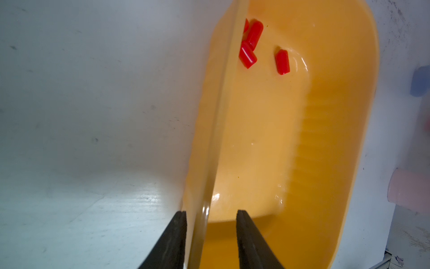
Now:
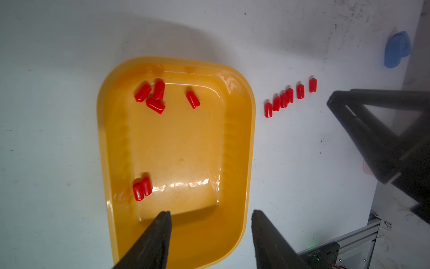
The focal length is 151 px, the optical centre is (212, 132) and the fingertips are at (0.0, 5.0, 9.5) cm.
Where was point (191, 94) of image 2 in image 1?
[285, 54]
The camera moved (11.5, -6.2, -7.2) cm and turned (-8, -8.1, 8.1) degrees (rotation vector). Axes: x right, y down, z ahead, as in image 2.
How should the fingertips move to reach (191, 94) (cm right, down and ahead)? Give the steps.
Match in image 1: (285, 54)
Lens distortion: small
Corrected for the turn = (285, 54) rotated by (8, 8.1, -8.1) degrees = (306, 3)
Shift in x = 306 − 191 = 115 px
Pixels from centre = 306 − 212 = 94 px
Depth = (focal length × move right − pixels from centre × move ahead) ÷ shift = (151 × 11.5 − 94 × (-7.2)) ÷ 115 = (1736.5 − (-676.8)) ÷ 115 = 2413.3 ÷ 115 = 21.0 cm
Right of the camera ≈ -2.9 cm
Down from the camera ≈ -5.1 cm
Offset = (right, down, depth) − fingertips = (-2.9, -5.1, 21.0) − (0.0, 5.0, 9.5) = (-2.9, -10.1, 11.5) cm
Is that point where the fingertips would close? no
